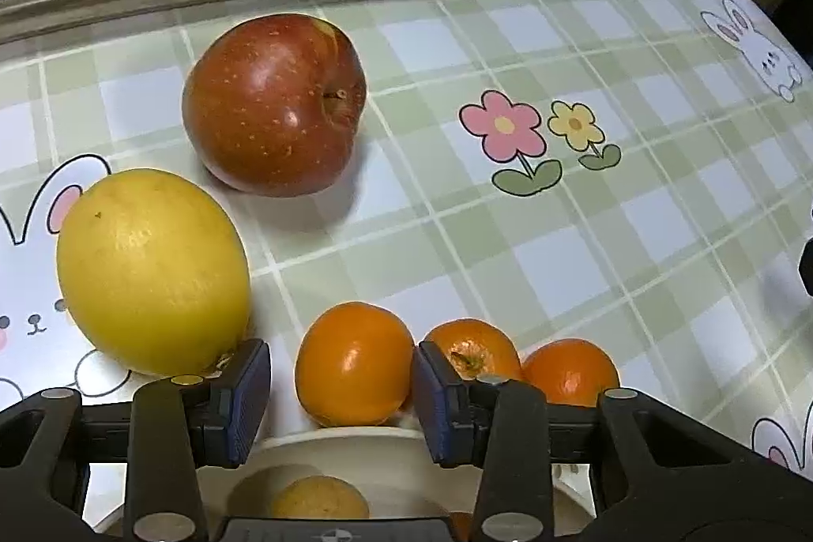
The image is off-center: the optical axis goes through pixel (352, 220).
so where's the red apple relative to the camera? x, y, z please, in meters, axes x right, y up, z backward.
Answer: (-0.020, 0.035, -0.171)
